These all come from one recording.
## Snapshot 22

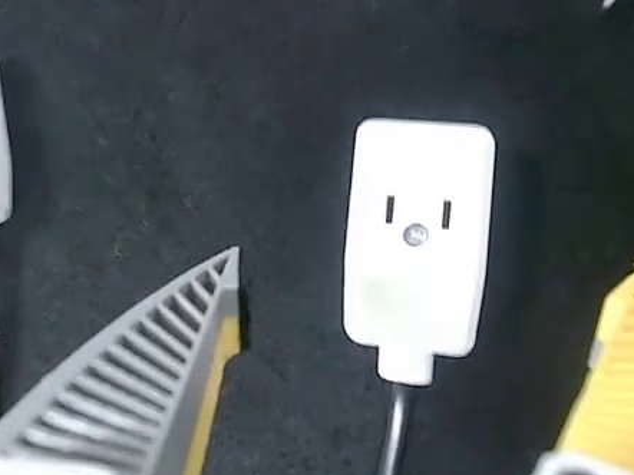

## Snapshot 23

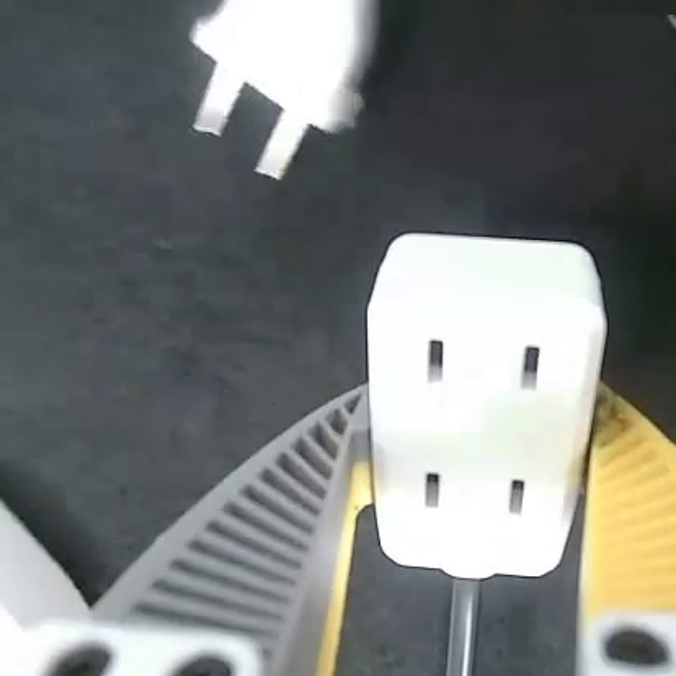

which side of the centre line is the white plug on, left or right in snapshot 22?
right
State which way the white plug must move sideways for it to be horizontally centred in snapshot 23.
left
